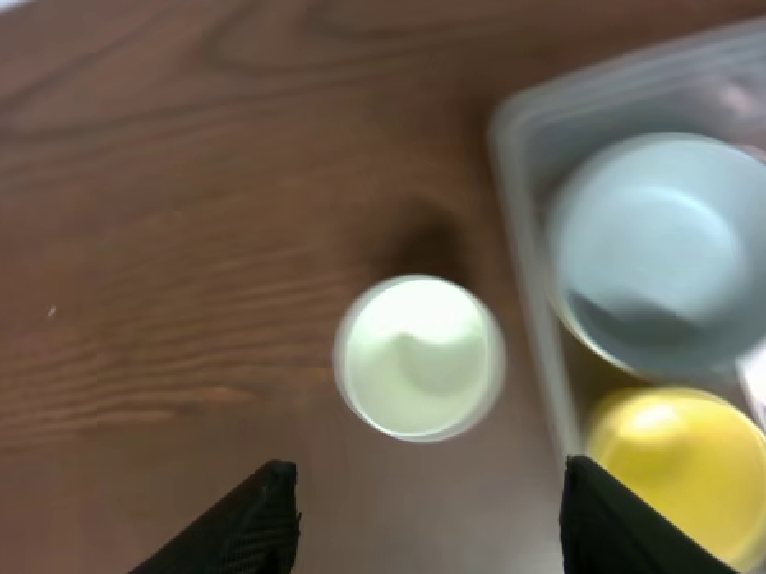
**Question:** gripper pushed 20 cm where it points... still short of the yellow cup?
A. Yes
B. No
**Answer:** B.

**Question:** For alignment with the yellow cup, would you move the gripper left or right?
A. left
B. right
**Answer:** B.

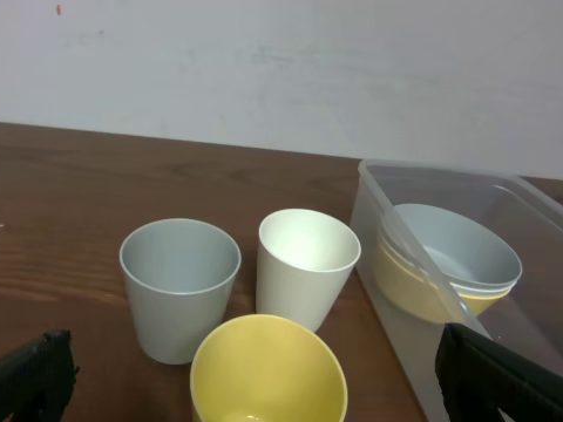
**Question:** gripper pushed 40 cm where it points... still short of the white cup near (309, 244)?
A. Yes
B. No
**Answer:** B.

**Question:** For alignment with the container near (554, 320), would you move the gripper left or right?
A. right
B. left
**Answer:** A.

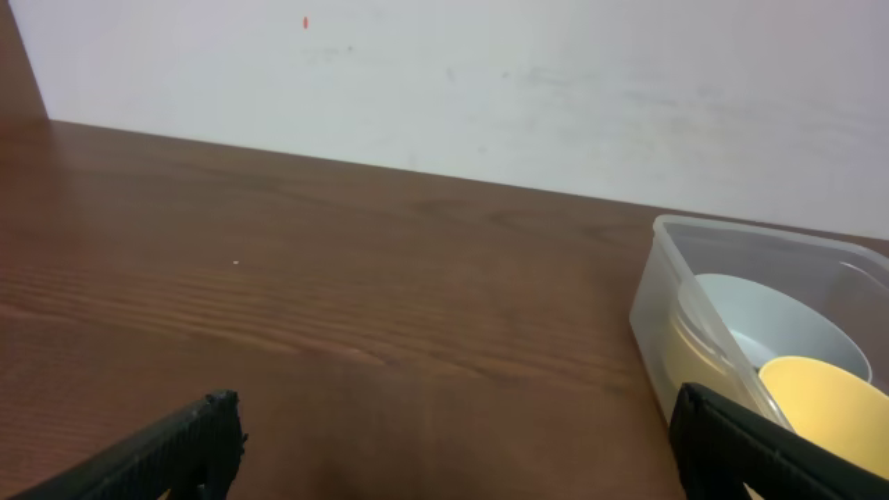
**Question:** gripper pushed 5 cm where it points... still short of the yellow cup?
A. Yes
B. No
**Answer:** A.

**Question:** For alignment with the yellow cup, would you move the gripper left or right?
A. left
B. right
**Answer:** B.

